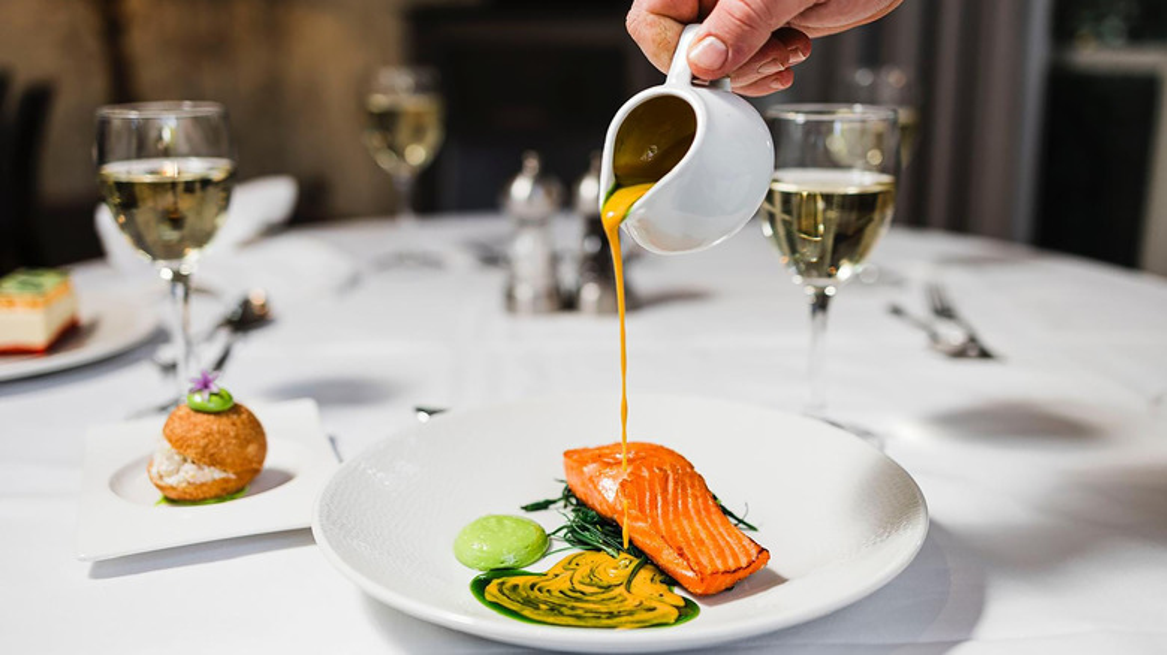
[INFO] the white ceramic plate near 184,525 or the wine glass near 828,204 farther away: The wine glass.
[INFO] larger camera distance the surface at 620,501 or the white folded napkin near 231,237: The white folded napkin near 231,237.
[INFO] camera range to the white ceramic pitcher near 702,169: 0.72 metres.
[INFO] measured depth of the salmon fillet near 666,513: 0.73 metres.
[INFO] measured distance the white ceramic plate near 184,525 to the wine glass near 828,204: 0.39 metres.
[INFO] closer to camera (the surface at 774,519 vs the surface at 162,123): The surface at 774,519.
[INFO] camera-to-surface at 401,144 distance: 1.52 metres.
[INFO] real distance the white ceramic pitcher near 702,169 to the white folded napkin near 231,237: 0.77 metres.
